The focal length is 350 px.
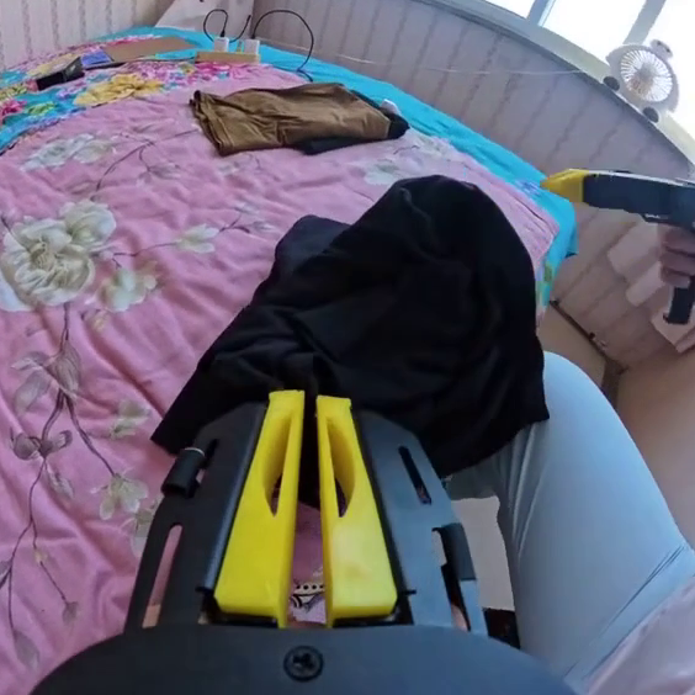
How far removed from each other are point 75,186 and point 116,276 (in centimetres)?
23.0

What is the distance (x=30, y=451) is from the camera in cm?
20.2

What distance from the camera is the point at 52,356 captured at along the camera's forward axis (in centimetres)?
25.2

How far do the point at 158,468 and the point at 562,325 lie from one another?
1.75 meters

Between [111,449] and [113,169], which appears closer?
[111,449]

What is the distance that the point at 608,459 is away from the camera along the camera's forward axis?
0.973 feet

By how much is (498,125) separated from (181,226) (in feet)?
4.72

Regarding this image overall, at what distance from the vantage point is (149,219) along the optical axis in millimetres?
368

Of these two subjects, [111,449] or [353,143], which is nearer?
[111,449]

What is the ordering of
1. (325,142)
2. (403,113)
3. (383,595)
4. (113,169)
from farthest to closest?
(403,113)
(325,142)
(113,169)
(383,595)

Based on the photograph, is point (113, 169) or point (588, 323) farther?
point (588, 323)

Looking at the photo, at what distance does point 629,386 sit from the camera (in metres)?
1.32

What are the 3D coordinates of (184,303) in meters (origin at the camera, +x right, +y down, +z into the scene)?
(-0.156, -0.045, 0.311)

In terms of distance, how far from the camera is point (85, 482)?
0.20 metres

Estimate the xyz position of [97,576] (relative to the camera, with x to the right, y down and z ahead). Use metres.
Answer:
(-0.178, 0.159, 0.170)

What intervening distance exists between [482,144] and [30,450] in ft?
3.46

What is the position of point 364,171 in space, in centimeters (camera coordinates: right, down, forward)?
(3.1, -29.0, 53.7)

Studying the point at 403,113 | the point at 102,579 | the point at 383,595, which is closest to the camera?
the point at 383,595

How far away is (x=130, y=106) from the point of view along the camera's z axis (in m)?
0.55

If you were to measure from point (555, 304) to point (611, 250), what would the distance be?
1.368 ft

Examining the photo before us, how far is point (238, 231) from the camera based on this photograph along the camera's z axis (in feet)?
1.26

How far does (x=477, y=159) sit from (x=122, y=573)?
95.3cm

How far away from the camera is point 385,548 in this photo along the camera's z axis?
6.8 centimetres
